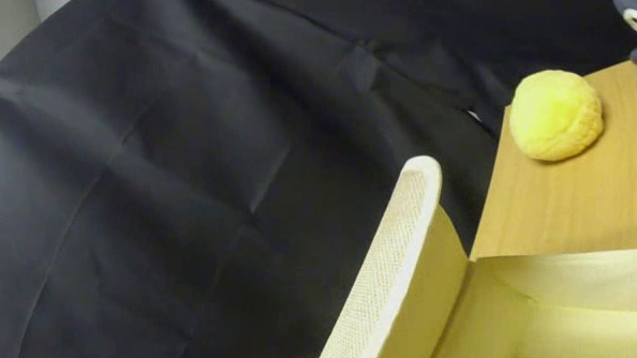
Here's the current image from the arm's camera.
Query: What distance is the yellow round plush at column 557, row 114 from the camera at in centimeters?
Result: 41.6
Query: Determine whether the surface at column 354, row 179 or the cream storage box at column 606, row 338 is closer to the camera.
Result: cream storage box at column 606, row 338
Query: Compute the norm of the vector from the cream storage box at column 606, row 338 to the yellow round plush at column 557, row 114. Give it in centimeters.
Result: 34.9
